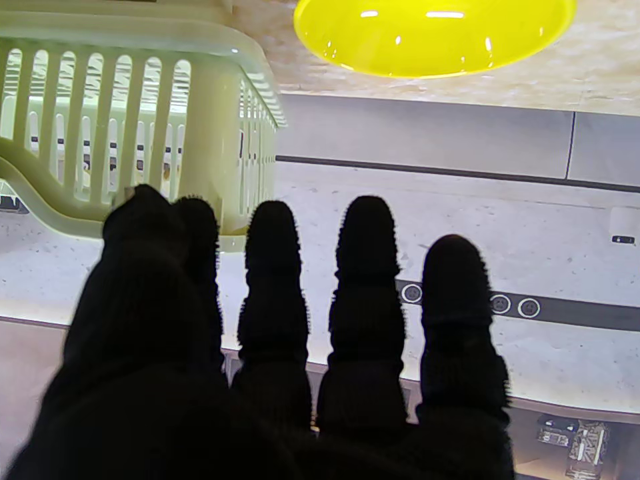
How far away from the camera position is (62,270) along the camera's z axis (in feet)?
2.00

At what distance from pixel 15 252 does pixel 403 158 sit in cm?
67.2

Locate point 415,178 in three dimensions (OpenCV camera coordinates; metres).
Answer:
(0.135, -0.088, 0.531)

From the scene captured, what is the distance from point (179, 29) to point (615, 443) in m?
0.77

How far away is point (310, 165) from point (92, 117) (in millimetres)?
339

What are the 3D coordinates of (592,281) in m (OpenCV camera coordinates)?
(0.381, 0.059, 0.534)

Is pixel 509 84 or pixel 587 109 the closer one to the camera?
pixel 509 84

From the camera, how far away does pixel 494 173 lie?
0.52 metres

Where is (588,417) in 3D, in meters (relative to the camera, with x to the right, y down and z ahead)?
(0.399, 0.265, 0.560)

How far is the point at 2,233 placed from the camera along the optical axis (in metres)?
0.60

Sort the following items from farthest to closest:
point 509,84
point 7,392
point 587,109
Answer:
point 7,392 > point 587,109 > point 509,84

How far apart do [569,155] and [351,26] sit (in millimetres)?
417

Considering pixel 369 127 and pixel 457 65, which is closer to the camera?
pixel 457 65

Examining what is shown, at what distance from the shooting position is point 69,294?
2.012 feet

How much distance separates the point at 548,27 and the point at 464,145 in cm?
33.5

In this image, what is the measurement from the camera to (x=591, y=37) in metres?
0.29

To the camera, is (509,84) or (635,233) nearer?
(509,84)

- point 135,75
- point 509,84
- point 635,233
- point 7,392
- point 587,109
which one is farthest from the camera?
point 7,392

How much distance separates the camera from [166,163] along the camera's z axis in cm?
23.5

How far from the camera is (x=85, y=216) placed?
238mm

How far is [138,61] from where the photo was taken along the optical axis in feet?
0.77

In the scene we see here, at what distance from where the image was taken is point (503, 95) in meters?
0.43
